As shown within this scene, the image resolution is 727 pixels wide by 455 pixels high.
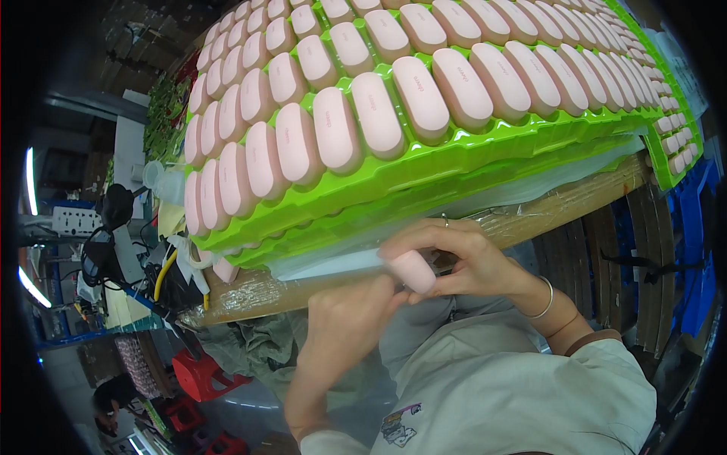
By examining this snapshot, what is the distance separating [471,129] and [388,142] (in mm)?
57

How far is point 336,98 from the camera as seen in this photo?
5.33 inches

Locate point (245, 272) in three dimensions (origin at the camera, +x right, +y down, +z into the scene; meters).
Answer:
(-0.189, 0.055, 0.298)

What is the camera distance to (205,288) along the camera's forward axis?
30.5 cm

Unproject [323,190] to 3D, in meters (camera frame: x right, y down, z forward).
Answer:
(-0.034, -0.029, 0.151)

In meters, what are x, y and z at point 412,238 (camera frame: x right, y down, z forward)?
(0.027, 0.003, 0.170)

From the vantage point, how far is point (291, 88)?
0.145m

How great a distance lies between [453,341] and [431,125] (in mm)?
352

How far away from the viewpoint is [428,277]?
0.176 m

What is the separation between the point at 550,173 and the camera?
183mm

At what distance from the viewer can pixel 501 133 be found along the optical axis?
125mm

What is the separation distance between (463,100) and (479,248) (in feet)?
0.361

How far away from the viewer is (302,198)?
0.154 meters

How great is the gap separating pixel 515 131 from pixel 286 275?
271mm

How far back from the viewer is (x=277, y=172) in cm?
14.9

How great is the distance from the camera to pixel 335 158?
5.35 inches
